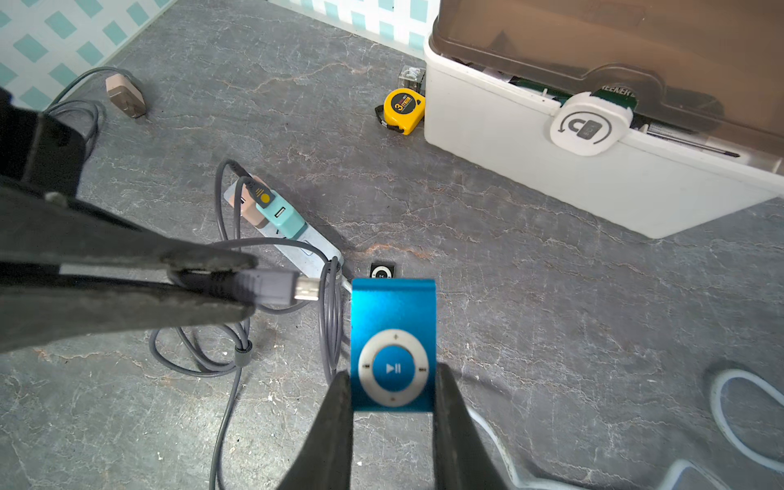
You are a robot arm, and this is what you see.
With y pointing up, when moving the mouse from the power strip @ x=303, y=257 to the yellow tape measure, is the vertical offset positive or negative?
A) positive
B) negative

A

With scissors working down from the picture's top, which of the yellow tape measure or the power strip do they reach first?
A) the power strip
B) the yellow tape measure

B

